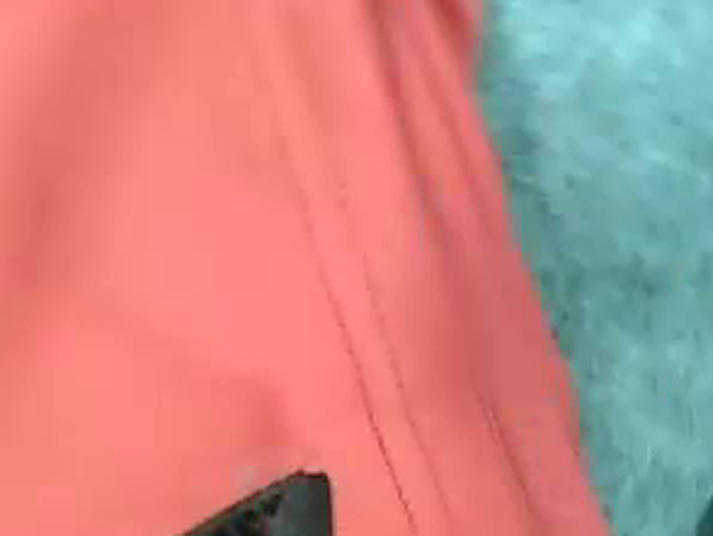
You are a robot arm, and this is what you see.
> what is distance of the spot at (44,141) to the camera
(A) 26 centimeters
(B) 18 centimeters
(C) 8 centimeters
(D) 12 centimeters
B
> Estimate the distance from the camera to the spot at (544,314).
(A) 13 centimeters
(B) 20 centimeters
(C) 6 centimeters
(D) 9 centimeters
B
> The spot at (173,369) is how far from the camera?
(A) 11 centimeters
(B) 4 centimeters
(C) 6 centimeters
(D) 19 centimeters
D
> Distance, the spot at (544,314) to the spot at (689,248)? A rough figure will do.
3 centimeters.
